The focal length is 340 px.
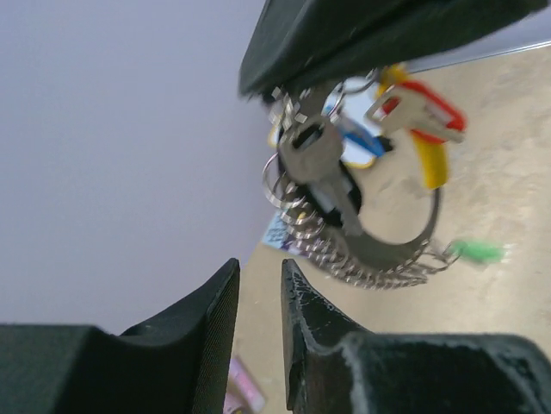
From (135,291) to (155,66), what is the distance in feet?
1.361

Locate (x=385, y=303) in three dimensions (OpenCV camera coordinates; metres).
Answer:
(0.153, 0.135, 0.485)

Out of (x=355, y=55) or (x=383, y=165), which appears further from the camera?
(x=383, y=165)

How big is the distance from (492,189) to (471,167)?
5.3 centimetres

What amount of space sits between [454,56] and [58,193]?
0.788 m

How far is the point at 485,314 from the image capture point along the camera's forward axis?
395 millimetres

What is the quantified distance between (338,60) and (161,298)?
25.67 inches

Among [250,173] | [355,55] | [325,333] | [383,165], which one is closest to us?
[325,333]

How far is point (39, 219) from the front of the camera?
52.4 cm

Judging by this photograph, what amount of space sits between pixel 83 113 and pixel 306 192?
55.2cm

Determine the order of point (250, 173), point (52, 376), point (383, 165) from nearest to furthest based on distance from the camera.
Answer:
point (52, 376) < point (383, 165) < point (250, 173)

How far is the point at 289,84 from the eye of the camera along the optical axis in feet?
0.351

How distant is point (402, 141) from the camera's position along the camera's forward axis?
63.7cm

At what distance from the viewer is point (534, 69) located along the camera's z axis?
53.1cm

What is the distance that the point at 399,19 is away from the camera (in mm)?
80

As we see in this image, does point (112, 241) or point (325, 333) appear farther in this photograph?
point (112, 241)

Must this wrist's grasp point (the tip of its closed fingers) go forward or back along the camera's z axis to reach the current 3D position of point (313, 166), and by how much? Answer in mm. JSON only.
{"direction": "back", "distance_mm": 24}

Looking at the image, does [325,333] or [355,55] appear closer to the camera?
[325,333]

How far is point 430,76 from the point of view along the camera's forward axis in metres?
0.688

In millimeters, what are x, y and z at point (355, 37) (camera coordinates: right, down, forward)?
(20, -44, 86)

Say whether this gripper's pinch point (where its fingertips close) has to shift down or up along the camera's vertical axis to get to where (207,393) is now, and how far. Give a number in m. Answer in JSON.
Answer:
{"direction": "down", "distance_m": 0.021}

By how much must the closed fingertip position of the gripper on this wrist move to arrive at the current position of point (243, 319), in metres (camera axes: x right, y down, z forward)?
(-0.064, 0.191, 0.513)

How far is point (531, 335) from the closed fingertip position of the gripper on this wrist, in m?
0.365

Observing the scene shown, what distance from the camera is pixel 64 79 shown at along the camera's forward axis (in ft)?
1.712

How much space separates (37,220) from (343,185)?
566mm

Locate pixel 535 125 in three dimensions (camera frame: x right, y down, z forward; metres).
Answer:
(0.370, -0.122, 0.480)

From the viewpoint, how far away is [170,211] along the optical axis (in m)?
0.648
